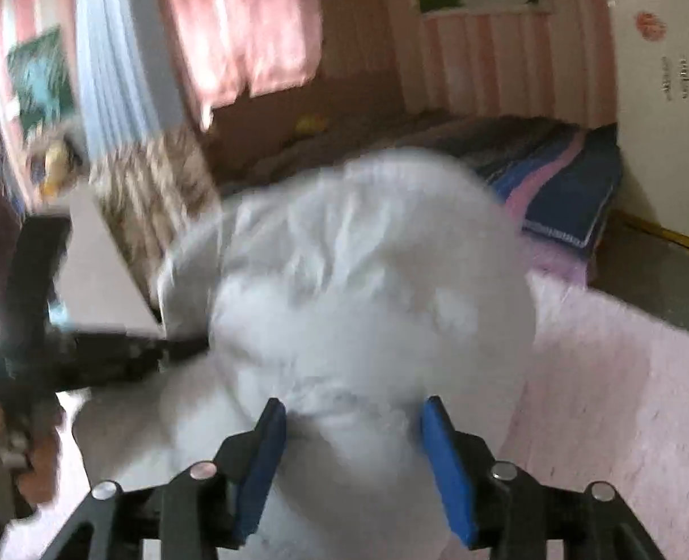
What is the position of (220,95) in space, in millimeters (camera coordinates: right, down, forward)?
(-871, -1324, 2109)

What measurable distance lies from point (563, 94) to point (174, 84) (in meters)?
2.733

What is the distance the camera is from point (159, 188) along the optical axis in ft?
3.811

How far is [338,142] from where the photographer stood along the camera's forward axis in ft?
7.173

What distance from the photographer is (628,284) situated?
1309 millimetres

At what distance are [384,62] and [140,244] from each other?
2922mm

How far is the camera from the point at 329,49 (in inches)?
100.84

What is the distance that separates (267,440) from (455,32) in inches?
135.39

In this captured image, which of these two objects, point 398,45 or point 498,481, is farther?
point 398,45

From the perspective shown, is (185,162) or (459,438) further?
(185,162)

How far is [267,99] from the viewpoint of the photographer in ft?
7.553

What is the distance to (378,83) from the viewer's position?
2989 millimetres

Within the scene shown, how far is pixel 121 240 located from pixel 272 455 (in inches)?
64.90

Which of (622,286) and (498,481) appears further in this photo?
(622,286)

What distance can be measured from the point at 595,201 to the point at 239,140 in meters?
2.160

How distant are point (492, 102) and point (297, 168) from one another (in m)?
1.993

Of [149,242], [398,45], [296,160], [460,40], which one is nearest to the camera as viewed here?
[149,242]

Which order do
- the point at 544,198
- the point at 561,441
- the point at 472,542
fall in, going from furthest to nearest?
the point at 544,198 > the point at 561,441 > the point at 472,542

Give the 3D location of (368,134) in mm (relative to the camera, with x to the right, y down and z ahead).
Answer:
(160, -1015, 2271)

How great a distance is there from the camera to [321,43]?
2.511 meters

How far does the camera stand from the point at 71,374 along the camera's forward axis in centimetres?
11.9

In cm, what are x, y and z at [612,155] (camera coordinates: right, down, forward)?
(145.2, -72.8, 139.7)

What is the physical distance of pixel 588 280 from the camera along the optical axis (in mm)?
944
